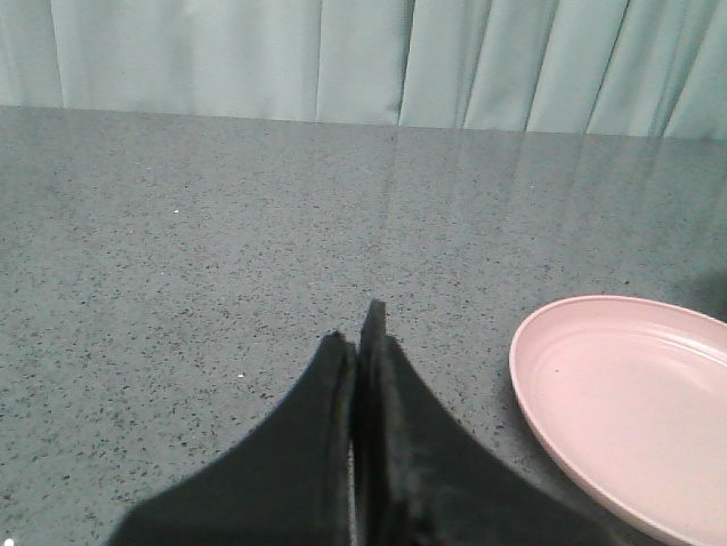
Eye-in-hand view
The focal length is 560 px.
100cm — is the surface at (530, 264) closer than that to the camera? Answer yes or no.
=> Yes
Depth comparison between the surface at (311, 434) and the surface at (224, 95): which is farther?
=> The surface at (224, 95)
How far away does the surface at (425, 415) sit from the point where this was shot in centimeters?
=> Approx. 8.7cm
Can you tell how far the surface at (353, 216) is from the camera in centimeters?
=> Approx. 52.9cm
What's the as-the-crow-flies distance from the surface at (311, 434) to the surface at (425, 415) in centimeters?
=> Approx. 1.8cm
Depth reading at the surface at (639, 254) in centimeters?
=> Approx. 51.4cm
